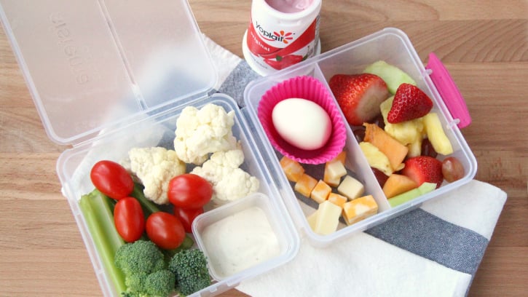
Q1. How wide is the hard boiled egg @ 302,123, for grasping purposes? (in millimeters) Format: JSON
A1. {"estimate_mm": 39}

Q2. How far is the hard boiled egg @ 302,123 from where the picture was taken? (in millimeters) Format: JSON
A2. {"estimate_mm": 708}

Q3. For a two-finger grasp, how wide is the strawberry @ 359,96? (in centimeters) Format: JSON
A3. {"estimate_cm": 4.4}

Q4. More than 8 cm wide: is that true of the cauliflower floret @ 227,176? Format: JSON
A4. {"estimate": false}

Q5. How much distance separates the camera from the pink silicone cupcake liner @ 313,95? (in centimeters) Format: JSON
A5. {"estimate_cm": 74.2}

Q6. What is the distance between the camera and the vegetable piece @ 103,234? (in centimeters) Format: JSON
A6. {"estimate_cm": 68.1}

